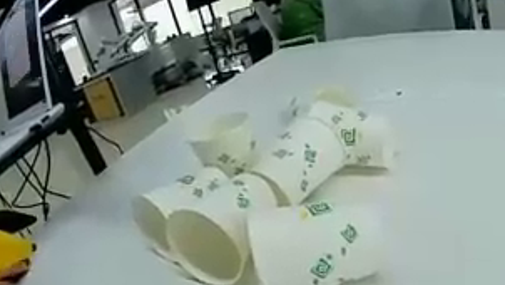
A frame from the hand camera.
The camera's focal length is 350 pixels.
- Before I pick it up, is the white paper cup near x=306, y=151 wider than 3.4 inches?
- no
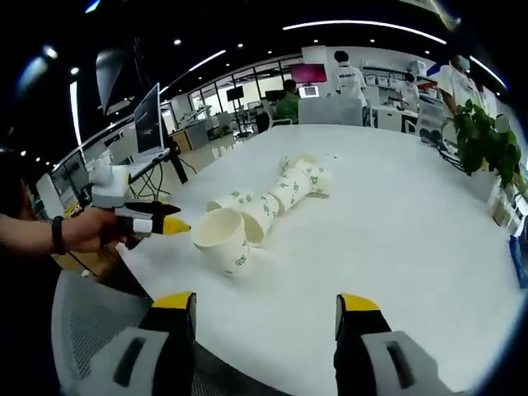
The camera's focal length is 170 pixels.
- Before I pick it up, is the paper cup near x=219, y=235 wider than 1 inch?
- yes
